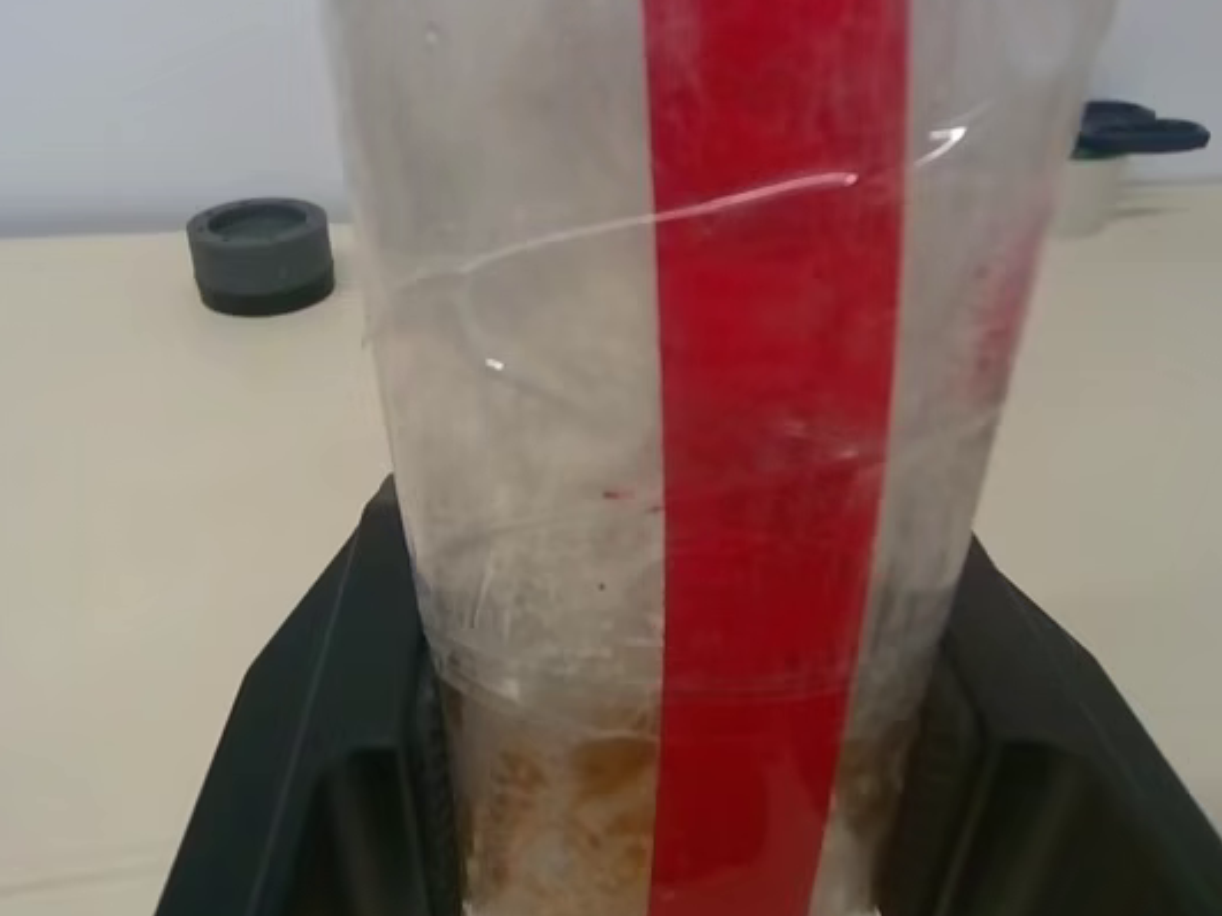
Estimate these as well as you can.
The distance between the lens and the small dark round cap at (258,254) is 426 millimeters.
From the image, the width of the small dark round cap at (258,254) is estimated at 66 millimeters.
